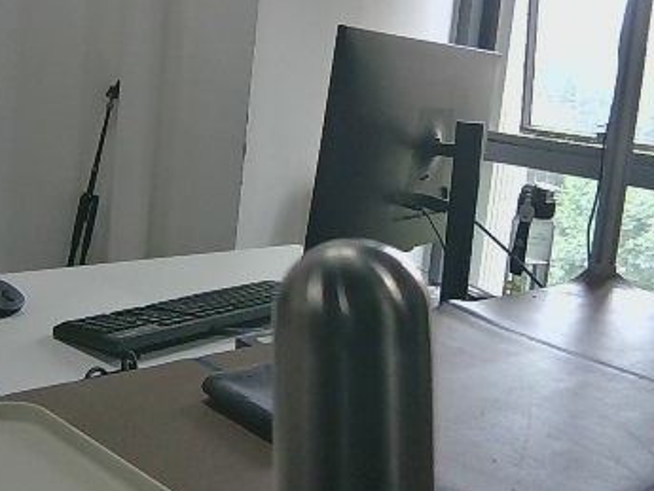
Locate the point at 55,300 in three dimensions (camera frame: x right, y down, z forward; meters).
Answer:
(-0.413, 0.084, 1.337)

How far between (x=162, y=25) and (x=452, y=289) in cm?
174.3

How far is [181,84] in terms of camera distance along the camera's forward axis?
2.734 meters

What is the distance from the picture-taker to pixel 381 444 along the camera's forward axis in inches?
4.57

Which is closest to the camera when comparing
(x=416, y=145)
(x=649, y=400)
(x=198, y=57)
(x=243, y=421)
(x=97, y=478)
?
(x=97, y=478)

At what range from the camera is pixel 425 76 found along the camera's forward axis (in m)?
1.308

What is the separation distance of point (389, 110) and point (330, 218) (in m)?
0.189

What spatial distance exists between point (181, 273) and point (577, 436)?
3.010 feet

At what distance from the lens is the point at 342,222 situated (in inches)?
46.68

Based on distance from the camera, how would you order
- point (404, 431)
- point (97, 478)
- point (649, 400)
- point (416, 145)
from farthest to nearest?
point (416, 145) > point (649, 400) > point (97, 478) > point (404, 431)

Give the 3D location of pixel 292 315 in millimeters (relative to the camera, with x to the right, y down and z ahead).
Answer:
(-5, 10, 121)

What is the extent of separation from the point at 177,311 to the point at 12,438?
60.7 cm

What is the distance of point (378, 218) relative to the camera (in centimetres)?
125.8

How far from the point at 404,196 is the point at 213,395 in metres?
0.621

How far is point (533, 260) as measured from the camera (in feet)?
4.827

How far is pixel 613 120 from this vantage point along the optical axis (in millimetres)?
1409

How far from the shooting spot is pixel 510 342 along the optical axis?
1.039m

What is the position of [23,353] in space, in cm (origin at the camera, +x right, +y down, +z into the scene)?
(-37.6, 13.4, 109.2)

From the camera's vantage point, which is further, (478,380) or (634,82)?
(634,82)

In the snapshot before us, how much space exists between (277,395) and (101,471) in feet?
1.761

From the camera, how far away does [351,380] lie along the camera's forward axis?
0.116m

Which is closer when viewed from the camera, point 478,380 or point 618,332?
point 478,380

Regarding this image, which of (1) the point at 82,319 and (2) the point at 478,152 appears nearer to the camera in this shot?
(1) the point at 82,319
